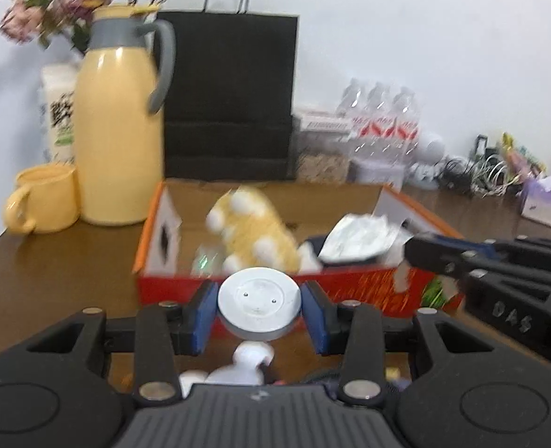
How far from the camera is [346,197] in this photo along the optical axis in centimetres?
51.4

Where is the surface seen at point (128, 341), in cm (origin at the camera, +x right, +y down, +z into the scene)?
(-4.3, 3.5, 9.2)

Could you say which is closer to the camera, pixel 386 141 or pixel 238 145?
pixel 238 145

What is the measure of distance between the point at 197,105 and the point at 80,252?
0.322 meters

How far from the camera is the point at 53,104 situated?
0.449m

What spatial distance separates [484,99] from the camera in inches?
30.79

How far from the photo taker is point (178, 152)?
595 mm

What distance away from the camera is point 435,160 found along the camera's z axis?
762 millimetres

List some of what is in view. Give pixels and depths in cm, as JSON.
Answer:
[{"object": "black paper bag", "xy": [230, 96], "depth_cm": 57.5}, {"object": "yellow plush toy", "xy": [254, 231], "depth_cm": 28.6}, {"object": "brown table", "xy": [28, 292], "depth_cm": 30.6}, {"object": "white crumpled bag", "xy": [362, 236], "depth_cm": 37.8}, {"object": "yellow thermos jug", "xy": [121, 114], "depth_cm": 41.5}]

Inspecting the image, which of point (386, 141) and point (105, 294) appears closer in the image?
point (105, 294)

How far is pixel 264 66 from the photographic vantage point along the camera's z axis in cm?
56.1

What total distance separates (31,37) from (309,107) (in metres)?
0.565

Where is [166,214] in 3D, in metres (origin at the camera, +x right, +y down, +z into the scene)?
(-0.133, -0.011, 0.413)

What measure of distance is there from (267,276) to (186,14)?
539mm

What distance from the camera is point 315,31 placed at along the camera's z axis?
651 millimetres

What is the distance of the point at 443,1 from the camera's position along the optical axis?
0.657 metres

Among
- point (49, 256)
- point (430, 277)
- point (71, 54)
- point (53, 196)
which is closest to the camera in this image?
point (430, 277)

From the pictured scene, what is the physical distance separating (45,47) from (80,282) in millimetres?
389
